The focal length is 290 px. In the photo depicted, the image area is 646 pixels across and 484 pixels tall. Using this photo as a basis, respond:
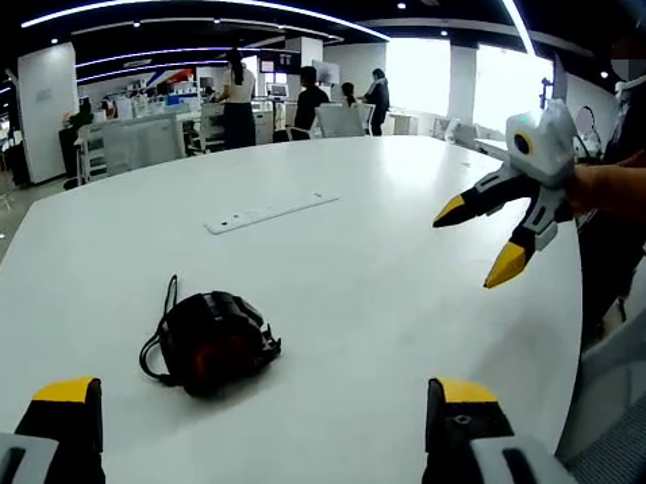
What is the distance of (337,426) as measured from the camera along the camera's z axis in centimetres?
20.1

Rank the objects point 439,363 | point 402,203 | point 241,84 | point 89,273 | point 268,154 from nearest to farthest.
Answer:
point 439,363
point 89,273
point 402,203
point 268,154
point 241,84

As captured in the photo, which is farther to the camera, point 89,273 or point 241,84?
point 241,84

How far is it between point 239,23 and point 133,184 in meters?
5.956

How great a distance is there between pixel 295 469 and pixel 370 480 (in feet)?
0.196

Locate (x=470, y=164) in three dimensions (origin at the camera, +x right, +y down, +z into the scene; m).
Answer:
(0.766, -0.393, 1.276)

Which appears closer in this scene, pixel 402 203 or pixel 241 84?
pixel 402 203

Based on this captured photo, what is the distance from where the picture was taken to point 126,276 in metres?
0.330

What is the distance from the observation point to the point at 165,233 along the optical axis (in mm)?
444

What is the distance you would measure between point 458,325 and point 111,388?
39.1 cm

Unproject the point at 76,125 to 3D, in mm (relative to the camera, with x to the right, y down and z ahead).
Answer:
(-2750, -1425, 2145)

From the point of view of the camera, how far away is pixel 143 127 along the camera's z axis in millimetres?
1273

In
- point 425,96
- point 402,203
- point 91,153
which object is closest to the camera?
point 402,203

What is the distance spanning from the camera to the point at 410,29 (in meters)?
4.654

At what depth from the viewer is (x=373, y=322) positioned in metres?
0.314

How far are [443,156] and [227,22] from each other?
17.880 ft

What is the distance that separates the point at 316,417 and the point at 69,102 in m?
5.551

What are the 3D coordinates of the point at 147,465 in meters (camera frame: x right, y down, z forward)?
(-0.126, 0.175, 0.137)

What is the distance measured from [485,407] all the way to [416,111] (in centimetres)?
640.4

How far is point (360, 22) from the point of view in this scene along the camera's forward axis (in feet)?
15.419

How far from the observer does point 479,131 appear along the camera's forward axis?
4.512 metres

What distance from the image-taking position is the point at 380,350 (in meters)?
0.277

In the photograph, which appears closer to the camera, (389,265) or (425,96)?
(389,265)
